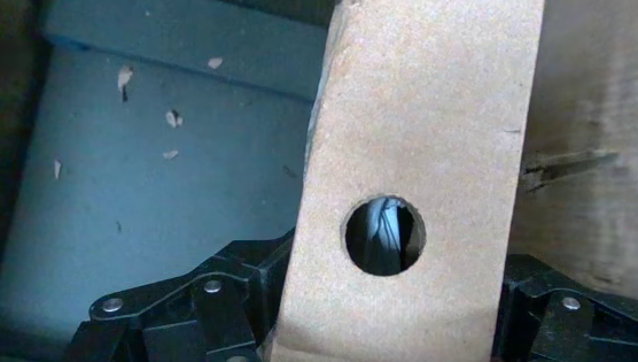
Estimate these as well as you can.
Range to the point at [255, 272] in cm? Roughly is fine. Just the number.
12
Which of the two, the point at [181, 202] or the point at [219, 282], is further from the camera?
point at [181, 202]
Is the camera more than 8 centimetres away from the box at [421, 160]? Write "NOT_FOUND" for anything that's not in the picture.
Yes.
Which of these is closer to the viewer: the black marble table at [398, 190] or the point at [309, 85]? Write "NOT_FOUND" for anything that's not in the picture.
NOT_FOUND
